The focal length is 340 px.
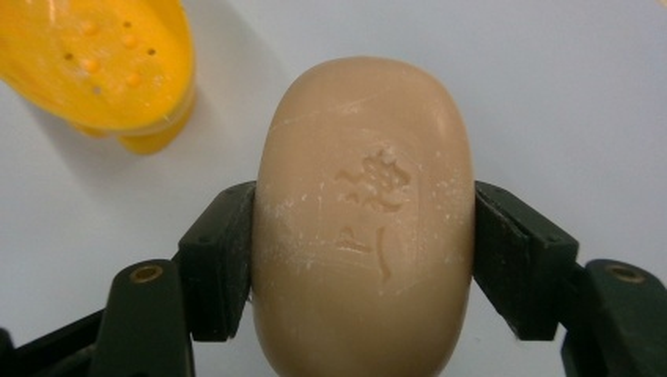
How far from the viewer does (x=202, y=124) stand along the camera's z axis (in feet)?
0.60

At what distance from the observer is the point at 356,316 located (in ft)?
0.24

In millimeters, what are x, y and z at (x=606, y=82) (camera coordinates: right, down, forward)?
(169, -65, 210)

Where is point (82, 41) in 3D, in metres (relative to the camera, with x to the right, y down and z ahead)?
(-0.121, -0.071, 0.164)

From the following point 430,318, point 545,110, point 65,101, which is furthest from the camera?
point 545,110

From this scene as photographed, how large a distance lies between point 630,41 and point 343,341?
27.0 centimetres

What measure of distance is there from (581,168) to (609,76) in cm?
6.9

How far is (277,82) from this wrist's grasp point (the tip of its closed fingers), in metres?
0.11

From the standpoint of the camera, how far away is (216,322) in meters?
0.07

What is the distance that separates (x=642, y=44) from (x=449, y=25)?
0.418 ft

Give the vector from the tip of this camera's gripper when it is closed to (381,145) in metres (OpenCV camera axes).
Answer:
(0.002, -0.017, -0.033)

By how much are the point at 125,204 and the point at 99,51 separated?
0.08 meters

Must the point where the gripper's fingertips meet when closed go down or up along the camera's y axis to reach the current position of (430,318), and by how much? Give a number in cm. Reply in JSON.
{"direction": "down", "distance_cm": 2.3}

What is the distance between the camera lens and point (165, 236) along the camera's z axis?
0.17 m

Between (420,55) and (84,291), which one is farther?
(420,55)

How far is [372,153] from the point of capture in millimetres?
79

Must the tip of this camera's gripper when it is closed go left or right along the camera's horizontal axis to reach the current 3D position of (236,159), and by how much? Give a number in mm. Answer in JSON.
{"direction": "left", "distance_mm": 59}

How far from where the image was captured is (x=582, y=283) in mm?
63

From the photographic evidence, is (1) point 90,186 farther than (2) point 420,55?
No

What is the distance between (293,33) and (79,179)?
0.459ft

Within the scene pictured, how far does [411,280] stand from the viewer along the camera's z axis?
7.5cm

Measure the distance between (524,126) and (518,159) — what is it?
22 mm

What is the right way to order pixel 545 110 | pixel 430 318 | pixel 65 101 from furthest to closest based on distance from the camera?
1. pixel 545 110
2. pixel 65 101
3. pixel 430 318

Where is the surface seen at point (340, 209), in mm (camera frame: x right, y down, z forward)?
(2, 5, 77)

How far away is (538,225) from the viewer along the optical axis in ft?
0.24

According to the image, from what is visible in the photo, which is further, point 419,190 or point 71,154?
point 71,154

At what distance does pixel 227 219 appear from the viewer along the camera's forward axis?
0.07 m
